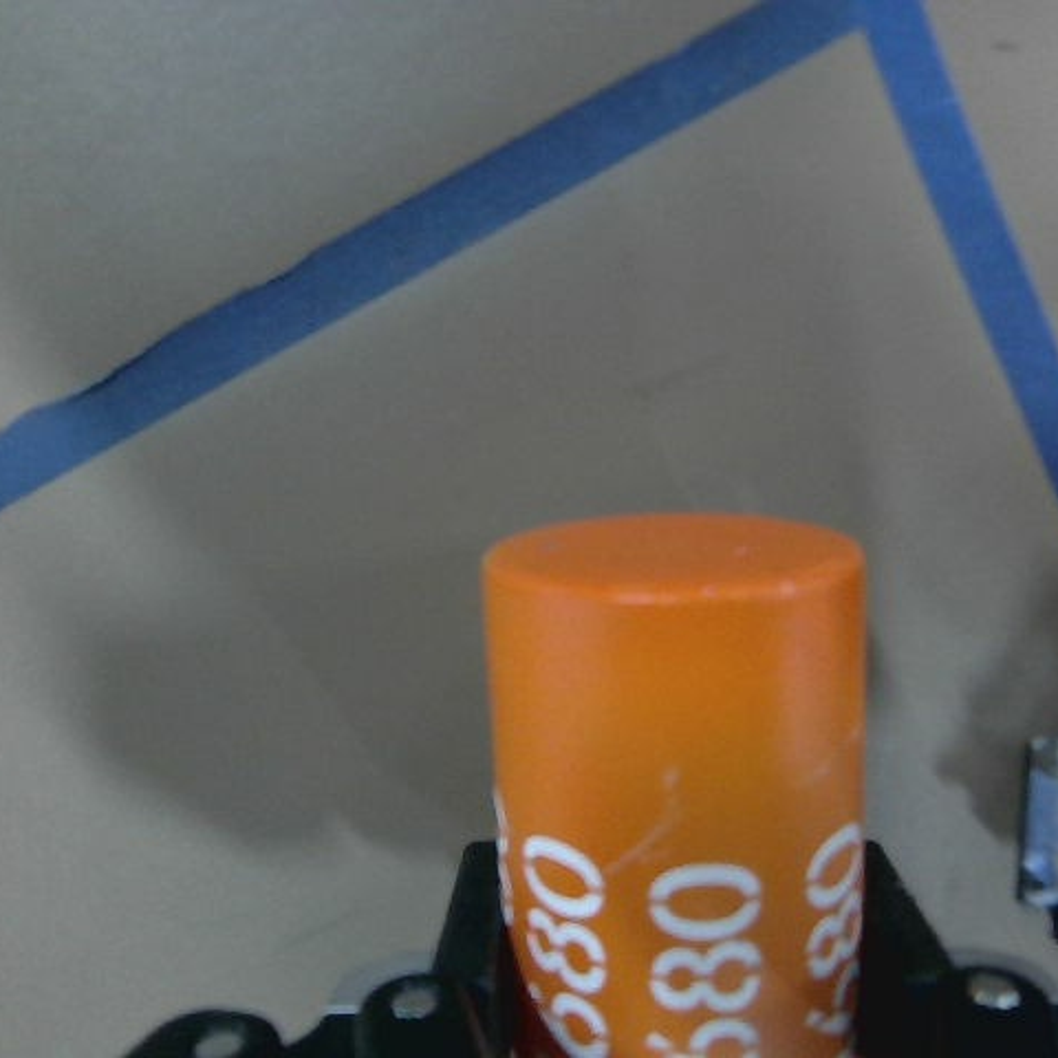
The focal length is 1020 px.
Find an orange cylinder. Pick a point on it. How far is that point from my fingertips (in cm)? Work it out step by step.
Where the fingertips would meet: at (669, 898), depth ~ 16.0 cm
Orange cylinder: at (675, 752), depth ~ 10.7 cm
Ahead = object depth - fingertip depth = 10.7 - 16.0 = -5.3 cm
Right of the fingertips ~ -0.3 cm
Down from the fingertips ~ -3.5 cm
Straight-line distance = sqrt(ahead**2 + right**2 + down**2) = sqrt((-5.3)**2 + (-0.3)**2 + (-3.5)**2) = 6.4 cm
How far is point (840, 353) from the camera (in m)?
0.172
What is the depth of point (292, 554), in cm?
16.6
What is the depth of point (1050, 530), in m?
0.183
